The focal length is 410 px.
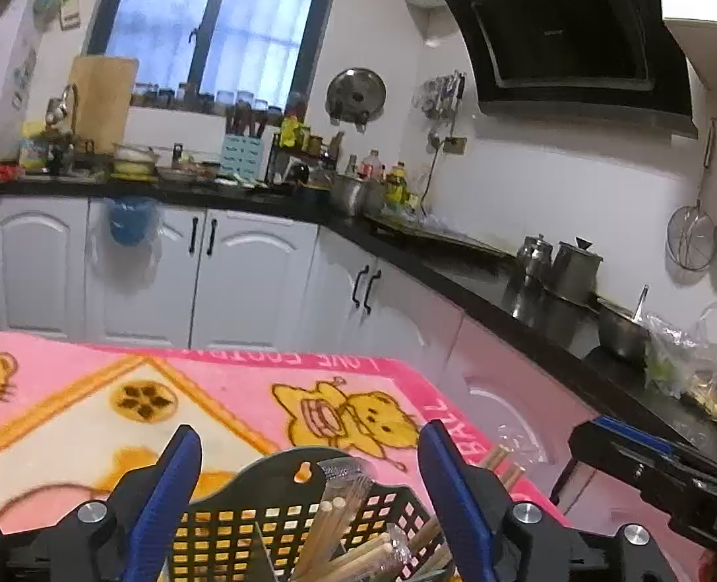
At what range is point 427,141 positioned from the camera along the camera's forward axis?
6.051ft

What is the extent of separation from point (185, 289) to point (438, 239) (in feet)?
2.84

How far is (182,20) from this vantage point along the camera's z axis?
1.54m

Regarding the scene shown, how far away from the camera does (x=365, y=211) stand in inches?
59.36

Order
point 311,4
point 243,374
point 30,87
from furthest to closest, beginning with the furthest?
point 311,4
point 30,87
point 243,374

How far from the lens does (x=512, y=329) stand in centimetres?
63.8

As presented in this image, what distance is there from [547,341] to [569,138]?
3.056 ft

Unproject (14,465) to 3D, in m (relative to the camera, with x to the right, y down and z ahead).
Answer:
(-0.337, 0.165, 0.266)

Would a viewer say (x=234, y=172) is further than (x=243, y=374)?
Yes

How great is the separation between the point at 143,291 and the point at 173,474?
1.38m

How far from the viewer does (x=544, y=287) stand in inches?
41.74

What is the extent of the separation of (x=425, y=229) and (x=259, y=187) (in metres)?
0.77

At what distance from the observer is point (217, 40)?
1648 mm

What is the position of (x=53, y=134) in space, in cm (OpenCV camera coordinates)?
(-115.9, -66.9, 118.4)

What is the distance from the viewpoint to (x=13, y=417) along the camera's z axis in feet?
1.06

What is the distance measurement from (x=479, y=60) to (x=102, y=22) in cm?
168.9

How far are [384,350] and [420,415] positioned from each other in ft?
1.37

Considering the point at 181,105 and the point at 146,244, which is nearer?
the point at 146,244

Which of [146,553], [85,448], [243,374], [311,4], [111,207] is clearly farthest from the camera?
[311,4]

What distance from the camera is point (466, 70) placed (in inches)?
64.81

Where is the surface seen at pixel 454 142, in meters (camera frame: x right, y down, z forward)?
(0.439, -0.661, 1.697)

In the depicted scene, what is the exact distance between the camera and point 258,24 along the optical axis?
1707mm
